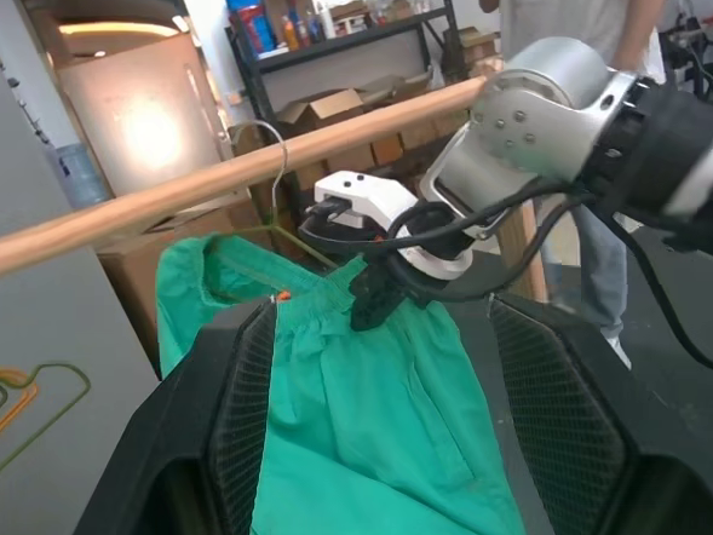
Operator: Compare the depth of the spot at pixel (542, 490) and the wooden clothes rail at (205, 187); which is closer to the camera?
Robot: the spot at pixel (542, 490)
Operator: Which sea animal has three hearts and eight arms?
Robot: An octopus has three hearts and eight arms.
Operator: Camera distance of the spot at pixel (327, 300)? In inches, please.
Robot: 13.7 in
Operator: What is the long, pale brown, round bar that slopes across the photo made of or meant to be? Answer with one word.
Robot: Rail
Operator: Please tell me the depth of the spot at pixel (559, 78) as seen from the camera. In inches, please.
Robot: 8.8 in
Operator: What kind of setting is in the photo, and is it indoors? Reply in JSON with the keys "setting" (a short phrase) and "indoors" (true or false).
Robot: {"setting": "workshop or storage room", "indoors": true}
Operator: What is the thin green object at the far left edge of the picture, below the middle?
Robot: A clothes hanger
